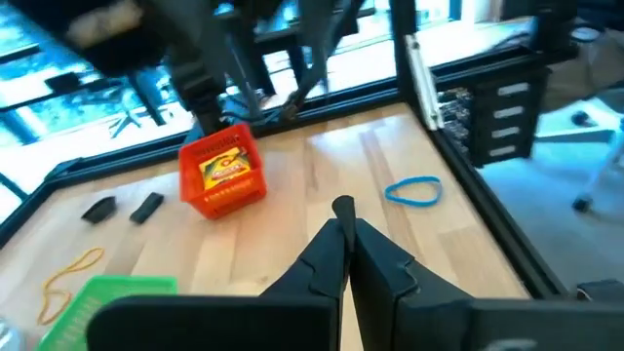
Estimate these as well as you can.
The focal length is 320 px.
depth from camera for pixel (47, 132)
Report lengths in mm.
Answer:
About 3205 mm.
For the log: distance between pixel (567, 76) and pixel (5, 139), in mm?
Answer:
About 4422 mm.
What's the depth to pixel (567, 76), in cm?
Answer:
About 94.7 cm.
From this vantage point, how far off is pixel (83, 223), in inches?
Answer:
About 20.3 in.
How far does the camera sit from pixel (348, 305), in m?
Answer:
About 0.298 m.
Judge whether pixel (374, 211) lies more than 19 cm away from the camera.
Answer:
Yes.
